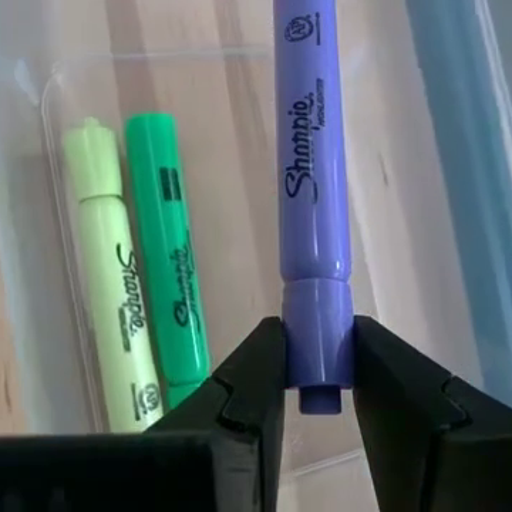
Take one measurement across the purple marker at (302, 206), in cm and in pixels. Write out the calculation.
Real size ≈ 1.6 cm
Opposite edges: (279, 208), (347, 205)
Apparent size = √((347 - 279)² + (208 - 205)²) = 68 px
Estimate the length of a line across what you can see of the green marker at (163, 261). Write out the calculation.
Real size ≈ 1.7 cm
Opposite edges: (142, 264), (192, 257)
Apparent size = √((192 - 142)² + (264 - 257)²) = 50 px
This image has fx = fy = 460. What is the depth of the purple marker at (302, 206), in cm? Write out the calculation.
Distance from the camera = focal length · real size / apparent size = 460 · 1.6 / 68 = 10.8 cm
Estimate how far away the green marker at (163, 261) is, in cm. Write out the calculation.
Distance from the camera = focal length · real size / apparent size = 460 · 1.7 / 50 = 15.6 cm
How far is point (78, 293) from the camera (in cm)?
16.5
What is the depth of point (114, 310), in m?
0.15
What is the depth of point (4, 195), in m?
0.16
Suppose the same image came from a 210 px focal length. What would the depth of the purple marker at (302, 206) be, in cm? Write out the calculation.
Distance from the camera = focal length · real size / apparent size = 210 · 1.6 / 68 = 4.9 cm
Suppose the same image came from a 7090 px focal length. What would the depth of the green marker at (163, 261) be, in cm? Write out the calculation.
Distance from the camera = focal length · real size / apparent size = 7090 · 1.7 / 50 = 241.1 cm
